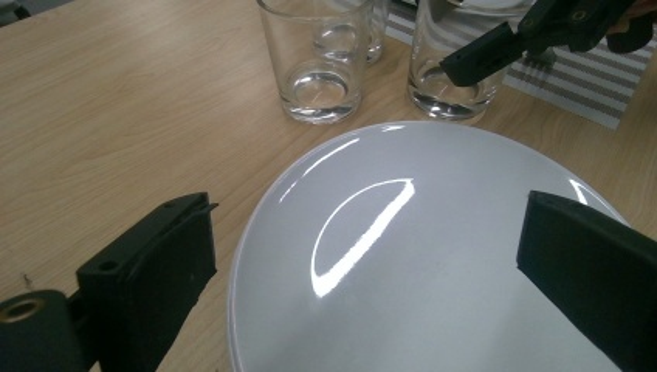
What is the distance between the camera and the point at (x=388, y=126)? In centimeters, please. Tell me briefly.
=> The camera is separated from the point at (x=388, y=126) by 21.7 centimeters.
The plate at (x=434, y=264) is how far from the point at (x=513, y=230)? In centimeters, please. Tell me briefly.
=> The real-world distance between the point at (x=513, y=230) and the plate at (x=434, y=264) is approximately 5.1 centimeters.
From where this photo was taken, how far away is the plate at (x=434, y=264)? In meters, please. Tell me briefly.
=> The plate at (x=434, y=264) lies at roughly 0.179 meters from the camera.
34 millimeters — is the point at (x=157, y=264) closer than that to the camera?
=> Nope.
